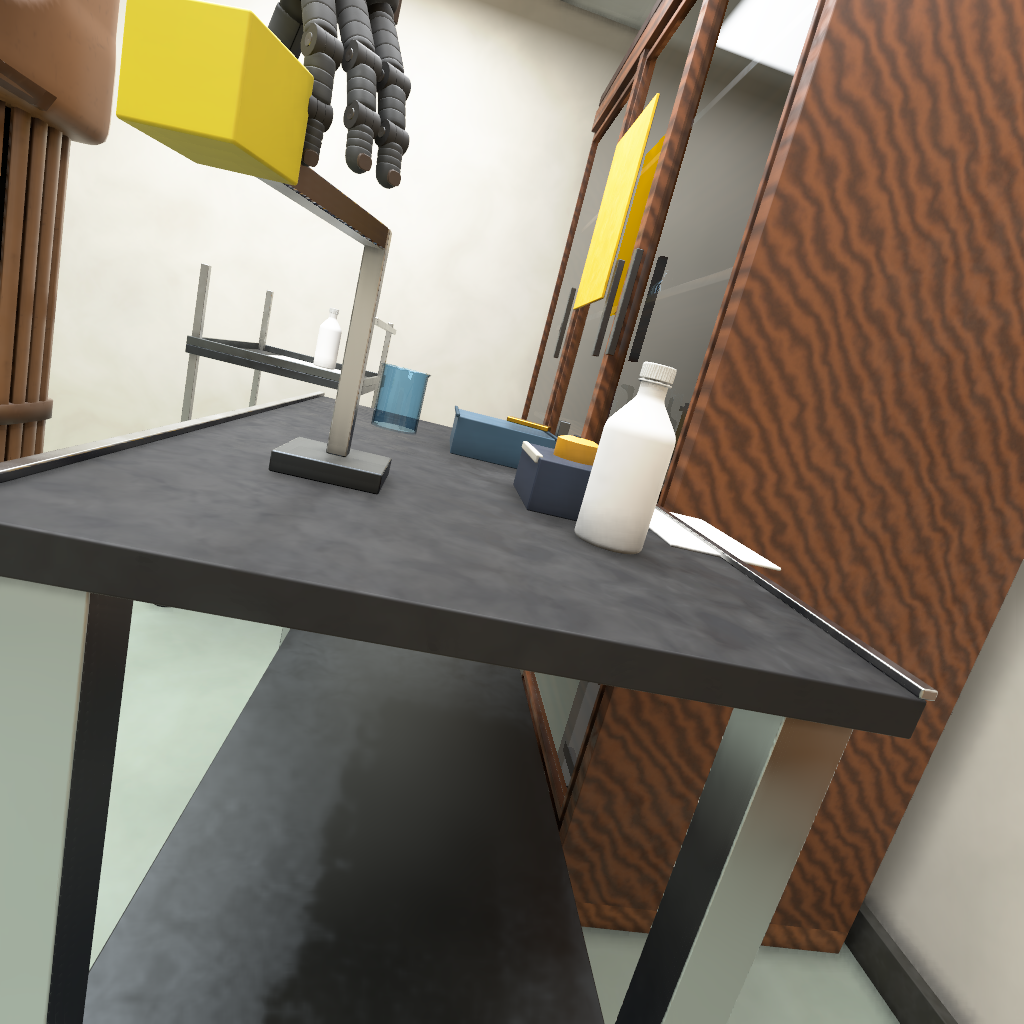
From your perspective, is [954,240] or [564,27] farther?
[564,27]

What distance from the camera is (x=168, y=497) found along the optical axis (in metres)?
0.39

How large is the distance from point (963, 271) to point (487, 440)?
2.577ft

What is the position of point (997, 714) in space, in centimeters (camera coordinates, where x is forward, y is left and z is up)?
(113.3, -94.1, -39.3)

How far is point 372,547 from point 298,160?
0.24m

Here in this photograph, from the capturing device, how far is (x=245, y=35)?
283 mm

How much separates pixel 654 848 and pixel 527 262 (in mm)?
2600

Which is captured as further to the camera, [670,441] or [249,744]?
[249,744]

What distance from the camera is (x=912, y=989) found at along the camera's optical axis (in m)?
1.11

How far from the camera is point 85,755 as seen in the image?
1.215 feet

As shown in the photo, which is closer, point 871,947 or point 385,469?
point 385,469

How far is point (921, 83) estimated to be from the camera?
835 mm

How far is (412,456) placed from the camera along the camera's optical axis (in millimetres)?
799

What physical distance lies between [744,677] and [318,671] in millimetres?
907

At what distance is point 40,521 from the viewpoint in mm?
309

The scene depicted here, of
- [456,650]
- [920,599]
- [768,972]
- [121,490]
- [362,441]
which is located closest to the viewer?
[456,650]

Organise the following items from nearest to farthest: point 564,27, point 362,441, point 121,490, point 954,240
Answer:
1. point 121,490
2. point 362,441
3. point 954,240
4. point 564,27

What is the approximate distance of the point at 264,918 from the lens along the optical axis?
61.9 cm

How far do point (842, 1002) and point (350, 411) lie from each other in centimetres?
143.6

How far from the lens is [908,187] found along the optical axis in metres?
0.87

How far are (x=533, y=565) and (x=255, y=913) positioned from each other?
20.10 inches

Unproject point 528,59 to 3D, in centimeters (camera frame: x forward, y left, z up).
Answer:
(268.7, -7.6, 208.1)

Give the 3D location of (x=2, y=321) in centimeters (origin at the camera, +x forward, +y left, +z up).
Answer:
(89.9, 78.4, 29.3)
